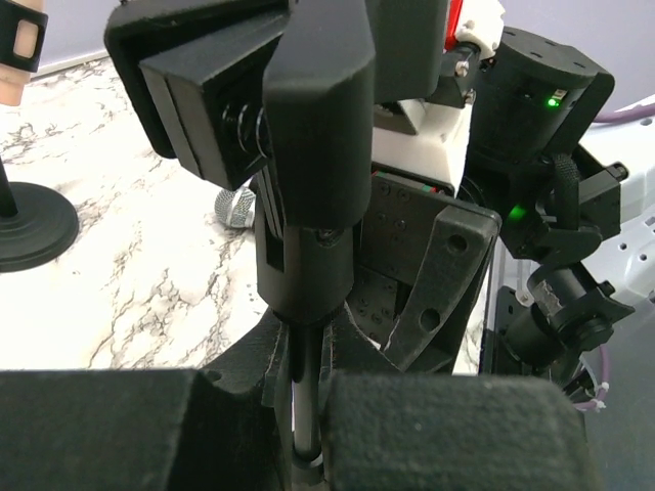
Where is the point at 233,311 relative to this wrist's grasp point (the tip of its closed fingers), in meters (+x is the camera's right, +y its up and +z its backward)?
(-0.093, -0.044, -0.261)

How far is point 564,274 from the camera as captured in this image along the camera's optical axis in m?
0.405

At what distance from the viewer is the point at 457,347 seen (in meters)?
0.188

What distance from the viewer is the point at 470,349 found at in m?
0.477

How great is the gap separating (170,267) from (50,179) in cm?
18.3

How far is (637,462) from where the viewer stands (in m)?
0.435

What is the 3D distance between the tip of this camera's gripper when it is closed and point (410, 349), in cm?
4.9

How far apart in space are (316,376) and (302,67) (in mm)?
52

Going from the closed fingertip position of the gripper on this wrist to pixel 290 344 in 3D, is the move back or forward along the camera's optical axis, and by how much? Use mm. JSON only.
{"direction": "back", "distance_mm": 46}

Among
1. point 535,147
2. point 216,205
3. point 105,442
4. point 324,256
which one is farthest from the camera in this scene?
point 216,205

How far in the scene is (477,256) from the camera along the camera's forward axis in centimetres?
15.1

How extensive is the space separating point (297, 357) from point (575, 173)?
0.214 metres

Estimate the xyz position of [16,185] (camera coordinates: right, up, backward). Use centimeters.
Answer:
(-32.4, 6.7, -40.8)

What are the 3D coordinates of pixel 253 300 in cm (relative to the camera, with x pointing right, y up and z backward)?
(-8.3, -5.3, -42.8)

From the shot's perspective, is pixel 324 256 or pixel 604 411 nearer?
pixel 324 256

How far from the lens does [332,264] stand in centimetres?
9.3

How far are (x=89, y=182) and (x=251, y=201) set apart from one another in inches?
7.61

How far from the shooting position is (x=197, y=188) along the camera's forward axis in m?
0.517

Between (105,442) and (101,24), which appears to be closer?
(105,442)

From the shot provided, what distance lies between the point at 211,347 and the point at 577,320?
0.356m

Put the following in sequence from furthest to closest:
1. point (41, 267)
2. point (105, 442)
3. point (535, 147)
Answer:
point (41, 267) → point (535, 147) → point (105, 442)

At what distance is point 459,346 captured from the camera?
0.616ft

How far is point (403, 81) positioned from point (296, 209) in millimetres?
50

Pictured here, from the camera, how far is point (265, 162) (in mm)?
75

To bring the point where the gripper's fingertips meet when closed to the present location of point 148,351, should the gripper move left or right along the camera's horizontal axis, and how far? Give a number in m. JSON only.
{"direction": "left", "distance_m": 0.155}

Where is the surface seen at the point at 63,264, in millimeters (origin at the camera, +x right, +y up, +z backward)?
(-260, -14, -387)

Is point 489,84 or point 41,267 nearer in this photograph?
point 489,84
